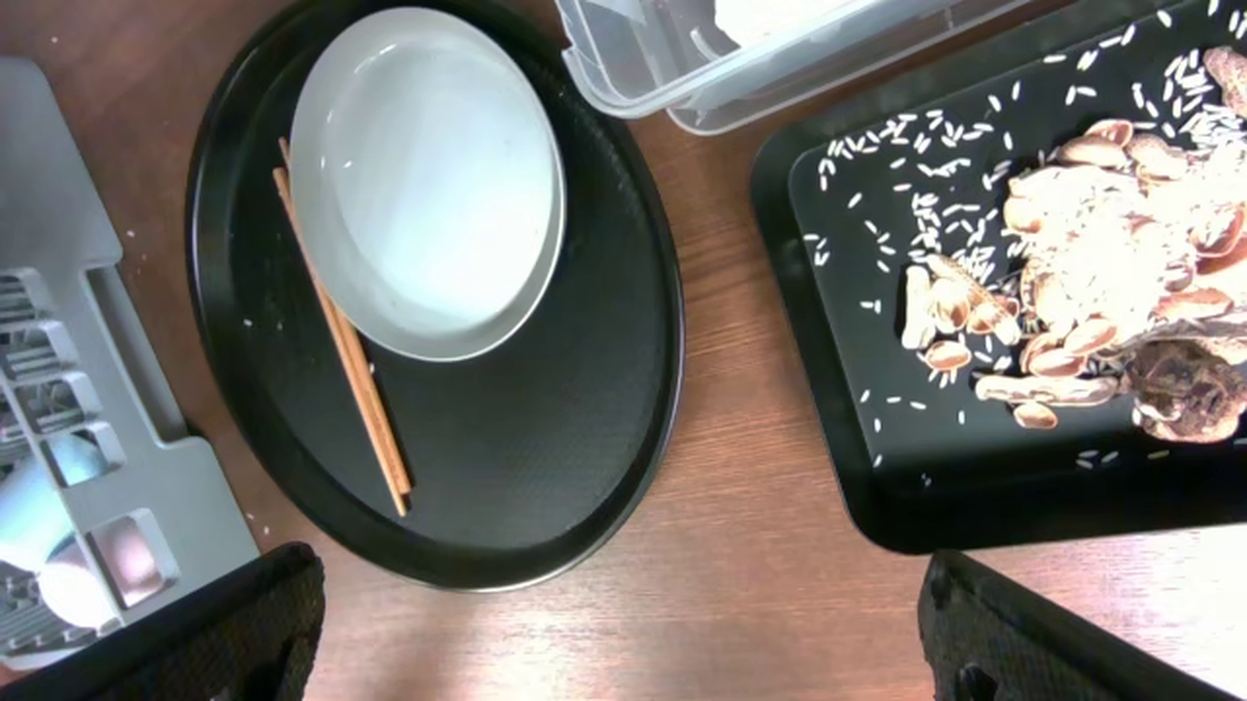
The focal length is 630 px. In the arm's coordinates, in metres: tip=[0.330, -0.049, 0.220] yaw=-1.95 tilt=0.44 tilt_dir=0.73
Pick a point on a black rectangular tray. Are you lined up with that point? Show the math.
Black rectangular tray: pixel (981, 483)
Where the gripper would land: (799, 331)
Offset right in the image ≈ 0.081 m
Offset up in the image ≈ -0.069 m
Image right, in the arm's axes = (cos(yaw), sin(yaw)) = (cos(-1.95), sin(-1.95)) = (-0.370, -0.929)
Image up, in the arm's axes = (-sin(yaw), cos(yaw)) = (0.929, -0.370)
Move = offset right · image right + offset up · image up = 0.081 · (-0.370, -0.929) + (-0.069) · (0.929, -0.370) = (-0.094, -0.050) m
Target = tip + move = (0.330, -0.049) + (-0.094, -0.050) = (0.236, -0.099) m
Distance to move = √((-0.094)² + (-0.050)²) = 0.106 m
Lined up (within 0.02 m)? 0.106 ≥ 0.02, so no
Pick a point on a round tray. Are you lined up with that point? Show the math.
Round tray: pixel (530, 425)
Where the gripper would land: (799, 331)
Offset right in the image ≈ -0.152 m
Offset up in the image ≈ -0.077 m
Image right, in the arm's axes = (cos(yaw), sin(yaw)) = (cos(-1.95), sin(-1.95)) = (-0.370, -0.929)
Image up, in the arm's axes = (-sin(yaw), cos(yaw)) = (0.929, -0.370)
Move = offset right · image right + offset up · image up = -0.152 · (-0.370, -0.929) + (-0.077) · (0.929, -0.370) = (-0.015, 0.170) m
Target = tip + move = (0.330, -0.049) + (-0.015, 0.170) = (0.315, 0.121) m
Distance to move = √((-0.015)² + 0.170²) = 0.171 m
Lined up (within 0.02 m)? 0.171 ≥ 0.02, so no
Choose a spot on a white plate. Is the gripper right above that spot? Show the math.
White plate: pixel (425, 168)
Where the gripper would land: (799, 331)
Offset right in the image ≈ -0.215 m
Offset up in the image ≈ 0.070 m
Image right, in the arm's axes = (cos(yaw), sin(yaw)) = (cos(-1.95), sin(-1.95)) = (-0.370, -0.929)
Image up, in the arm's axes = (-sin(yaw), cos(yaw)) = (0.929, -0.370)
Move = offset right · image right + offset up · image up = -0.215 · (-0.370, -0.929) + 0.070 · (0.929, -0.370) = (0.145, 0.174) m
Target = tip + move = (0.330, -0.049) + (0.145, 0.174) = (0.475, 0.125) m
Distance to move = √(0.145² + 0.174²) = 0.226 m
Lined up (within 0.02 m)? 0.226 ≥ 0.02, so no
